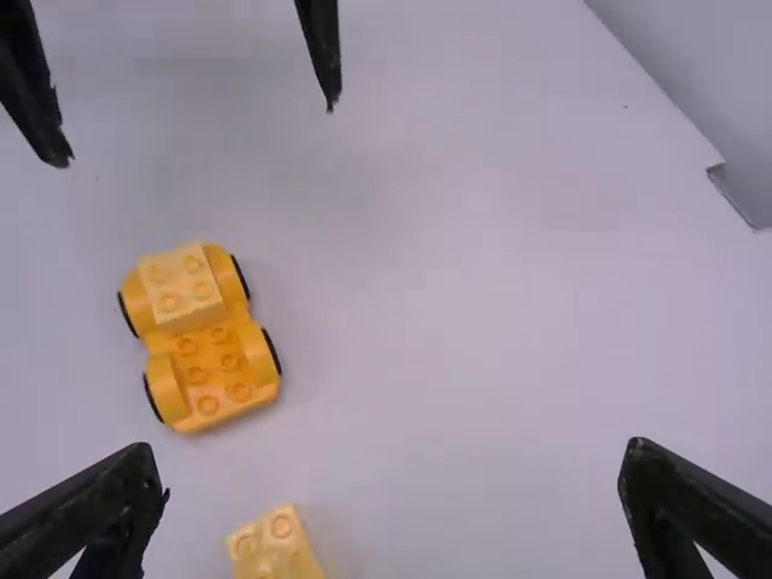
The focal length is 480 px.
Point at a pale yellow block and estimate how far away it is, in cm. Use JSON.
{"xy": [177, 278], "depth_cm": 22.6}
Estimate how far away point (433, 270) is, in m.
0.30
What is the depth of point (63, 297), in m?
0.25
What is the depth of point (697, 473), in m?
0.07
